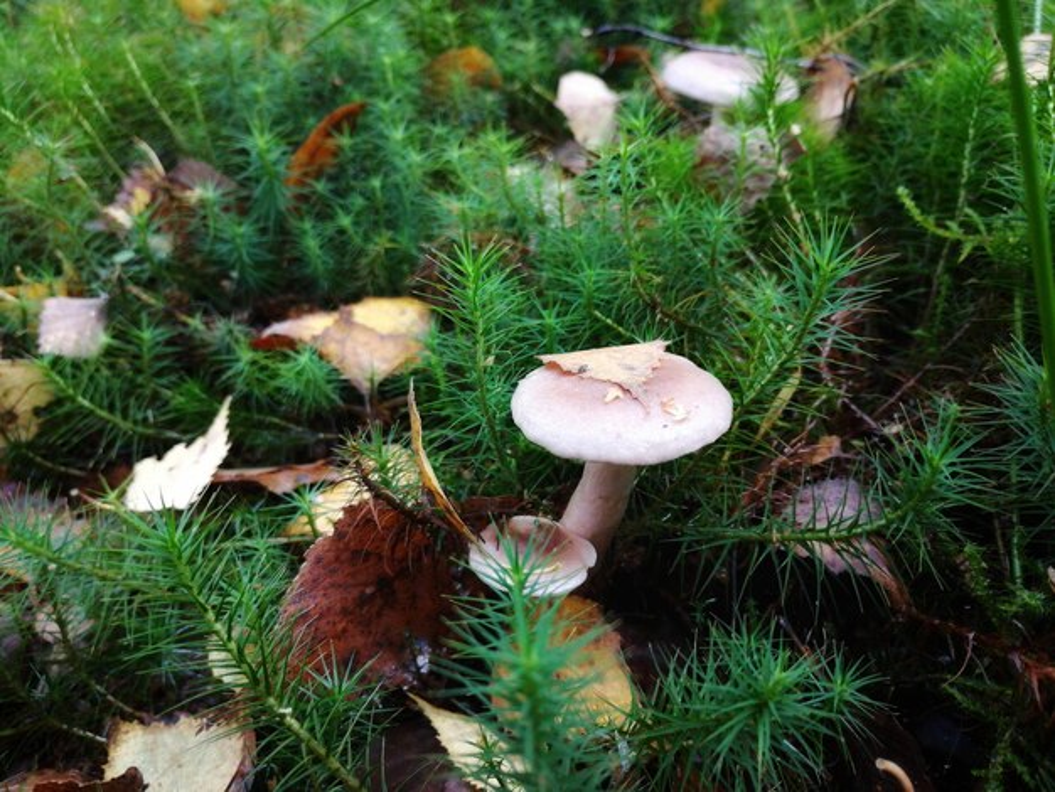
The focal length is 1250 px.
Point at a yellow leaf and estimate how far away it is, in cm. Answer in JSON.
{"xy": [614, 364], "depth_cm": 26.9}
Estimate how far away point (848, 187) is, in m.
0.367
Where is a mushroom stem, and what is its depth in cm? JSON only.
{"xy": [599, 503], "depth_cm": 28.1}
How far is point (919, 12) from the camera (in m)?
0.420
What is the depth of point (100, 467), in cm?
35.5
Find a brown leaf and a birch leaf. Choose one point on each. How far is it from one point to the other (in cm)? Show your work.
Brown leaf: at (369, 599), depth ≈ 28.8 cm
Birch leaf: at (179, 470), depth ≈ 32.9 cm
Gap across the image ≈ 6.1 cm
Depth gap = 32.9 − 28.8 = 4.1 cm
Distance = √(gap across the image² + depth gap²) = √(6.1² + 4.1²) = 7.3 cm
